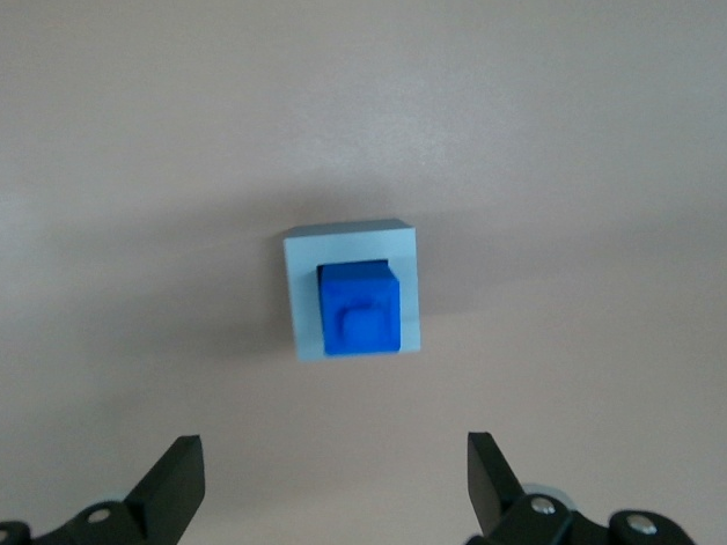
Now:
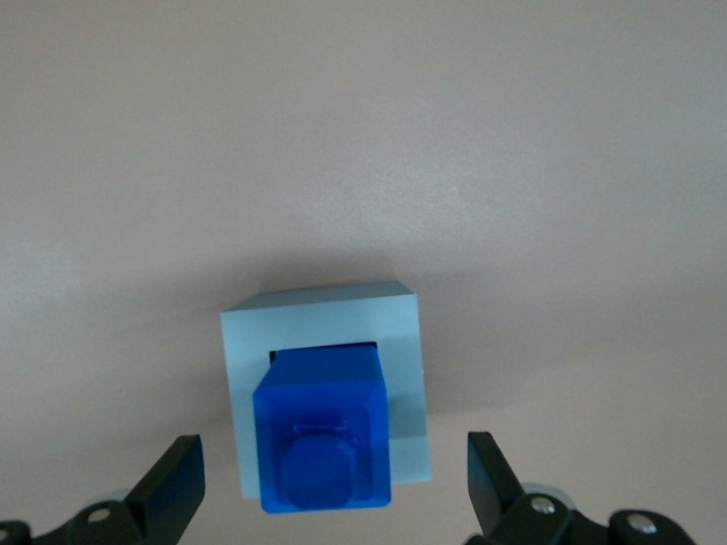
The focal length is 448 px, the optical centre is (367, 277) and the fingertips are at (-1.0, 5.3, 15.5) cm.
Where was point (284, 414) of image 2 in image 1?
[339, 299]
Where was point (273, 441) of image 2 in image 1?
[334, 313]
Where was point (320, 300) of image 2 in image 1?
[348, 231]
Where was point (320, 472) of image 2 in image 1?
[364, 328]
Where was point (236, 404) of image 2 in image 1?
[294, 301]
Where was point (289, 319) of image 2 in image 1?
[330, 244]
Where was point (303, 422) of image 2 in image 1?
[352, 303]
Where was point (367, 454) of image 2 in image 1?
[389, 319]
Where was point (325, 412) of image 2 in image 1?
[365, 296]
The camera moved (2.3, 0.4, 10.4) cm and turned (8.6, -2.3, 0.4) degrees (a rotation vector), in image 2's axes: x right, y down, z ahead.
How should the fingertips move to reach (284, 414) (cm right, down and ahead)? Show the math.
Match in image 1: (339, 299)
Lens distortion: small
Without the rotation = (339, 299) rotated by (-8.6, 2.3, -0.4) degrees = (357, 367)
Disparity in x = 357 - 284 = 73 px
Pixels from centre = 357 - 367 = -10 px
Depth = (focal length · move right - pixels from centre · move ahead) / disparity = (448 · 2.3 - (-10) · 10.4) / 73 = (1030.4 - (-104)) / 73 = 1134.4 / 73 = 15.5 cm
Right of the camera = (x - centre x) · depth / focal length = (284 - 367) · 15.5 / 448 = -2.9 cm
Down from the camera = (y - centre y) · depth / focal length = (414 - 277) · 15.5 / 448 = 4.7 cm
Offset = (right, down, depth) - fingertips = (-2.9, 4.7, 15.5) - (-1.0, 5.3, 15.5) = (-1.9, -0.6, 0.0) cm
If I closed now, would that point be between the fingertips? yes
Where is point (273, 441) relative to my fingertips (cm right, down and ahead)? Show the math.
Match in image 1: (334, 313)
Lens distortion: small
Without the rotation = (334, 313) rotated by (-8.6, 2.3, -0.4) degrees = (352, 382)
Disparity in x = 352 - 273 = 79 px
Pixels from centre = 352 - 367 = -15 px
Depth = (focal length · move right - pixels from centre · move ahead) / disparity = (448 · 2.3 - (-15) · 10.4) / 79 = (1030.4 - (-156)) / 79 = 1186.4 / 79 = 15.0 cm
Right of the camera = (x - centre x) · depth / focal length = (273 - 367) · 15.0 / 448 = -3.1 cm
Down from the camera = (y - centre y) · depth / focal length = (441 - 277) · 15.0 / 448 = 5.5 cm
Offset = (right, down, depth) - fingertips = (-3.1, 5.5, 15.0) - (-1.0, 5.3, 15.5) = (-2.1, 0.2, -0.5) cm
If I closed now, would that point be between the fingertips? maybe
